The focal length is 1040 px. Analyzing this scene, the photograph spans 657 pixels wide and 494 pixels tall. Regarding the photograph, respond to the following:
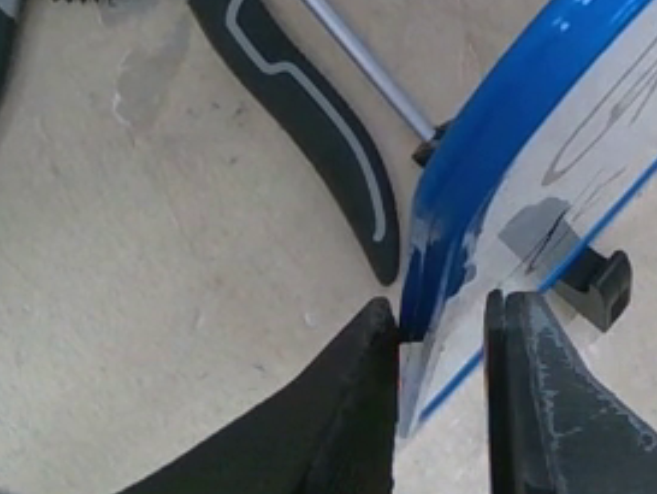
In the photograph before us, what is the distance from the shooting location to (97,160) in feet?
0.908

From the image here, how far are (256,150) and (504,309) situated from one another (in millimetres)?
154

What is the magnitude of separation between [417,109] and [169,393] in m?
0.100

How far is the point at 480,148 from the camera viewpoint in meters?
0.084

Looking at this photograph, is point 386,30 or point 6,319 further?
point 386,30

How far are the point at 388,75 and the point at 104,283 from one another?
93 millimetres

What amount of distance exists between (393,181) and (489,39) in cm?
5.2

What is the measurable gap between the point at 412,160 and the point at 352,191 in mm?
24

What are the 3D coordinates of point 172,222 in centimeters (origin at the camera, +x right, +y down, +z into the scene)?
(-3.9, -0.7, 28.1)

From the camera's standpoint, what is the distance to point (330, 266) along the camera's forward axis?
28.9 cm

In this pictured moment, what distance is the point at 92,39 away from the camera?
27.6 cm

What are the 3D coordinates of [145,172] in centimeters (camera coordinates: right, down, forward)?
(-4.6, -2.0, 27.9)

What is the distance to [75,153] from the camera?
0.276 m

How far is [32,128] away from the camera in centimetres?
27.3

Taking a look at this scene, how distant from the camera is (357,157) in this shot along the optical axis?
28.0 centimetres

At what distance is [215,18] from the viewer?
0.902 feet

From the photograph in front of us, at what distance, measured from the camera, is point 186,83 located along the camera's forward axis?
28.1 centimetres

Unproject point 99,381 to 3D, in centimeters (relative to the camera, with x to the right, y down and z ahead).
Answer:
(-5.5, 3.3, 27.7)
